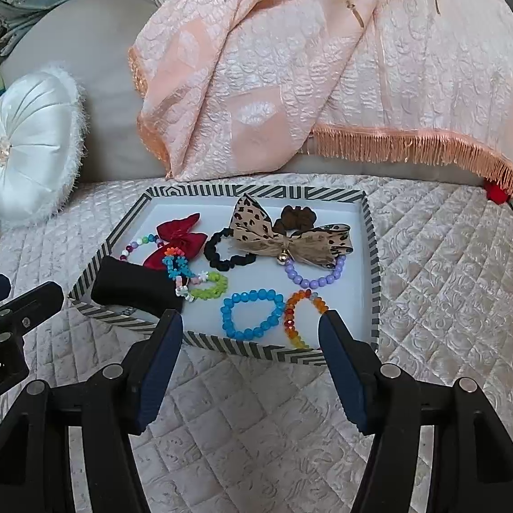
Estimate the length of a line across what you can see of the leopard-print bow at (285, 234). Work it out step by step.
Physical size ≈ 13.9 cm
Edge pixels: (232, 218), (348, 253)
Apparent size = √((348 - 232)² + (253 - 218)²) = 121 px
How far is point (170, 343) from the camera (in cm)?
9.6
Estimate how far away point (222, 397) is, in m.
0.215
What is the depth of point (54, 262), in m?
0.392
